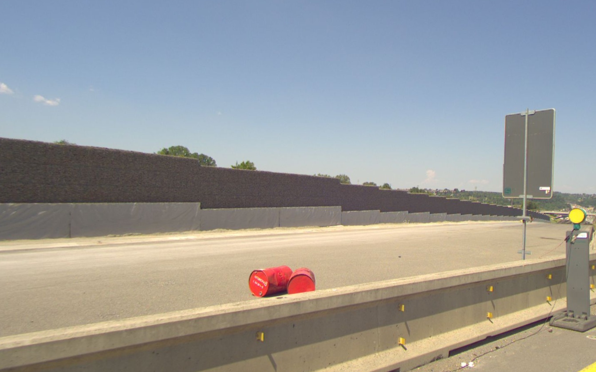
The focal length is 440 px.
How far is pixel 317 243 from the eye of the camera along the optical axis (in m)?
23.0

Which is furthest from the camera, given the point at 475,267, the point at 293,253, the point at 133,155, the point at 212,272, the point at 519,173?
the point at 133,155

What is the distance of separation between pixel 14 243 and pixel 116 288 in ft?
40.1

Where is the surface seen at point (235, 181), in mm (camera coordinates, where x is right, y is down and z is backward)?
(-4821, -276, -35156)

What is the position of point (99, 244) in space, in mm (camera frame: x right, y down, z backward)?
(-8683, 2527, -20257)

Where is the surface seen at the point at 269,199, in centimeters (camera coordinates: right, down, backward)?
(-234, 118, -3860)

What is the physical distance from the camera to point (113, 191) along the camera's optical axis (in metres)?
27.0

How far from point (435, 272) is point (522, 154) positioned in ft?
15.3

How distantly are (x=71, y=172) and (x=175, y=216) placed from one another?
7086 mm

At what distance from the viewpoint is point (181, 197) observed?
31.0m

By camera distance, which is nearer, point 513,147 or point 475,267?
point 513,147

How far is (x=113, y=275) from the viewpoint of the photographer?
11.9 meters

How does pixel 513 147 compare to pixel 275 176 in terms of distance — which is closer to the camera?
pixel 513 147

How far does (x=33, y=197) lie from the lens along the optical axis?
2364 centimetres

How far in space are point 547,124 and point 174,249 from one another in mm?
14667

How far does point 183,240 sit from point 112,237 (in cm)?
350

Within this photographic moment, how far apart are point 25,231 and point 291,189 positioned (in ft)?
72.8

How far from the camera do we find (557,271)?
5.82 m

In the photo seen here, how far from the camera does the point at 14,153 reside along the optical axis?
2294cm

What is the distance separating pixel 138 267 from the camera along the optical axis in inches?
531

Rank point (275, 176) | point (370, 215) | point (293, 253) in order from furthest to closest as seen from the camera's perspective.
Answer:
point (370, 215) > point (275, 176) > point (293, 253)

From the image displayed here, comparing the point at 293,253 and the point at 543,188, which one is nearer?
the point at 543,188

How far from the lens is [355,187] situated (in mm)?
51194
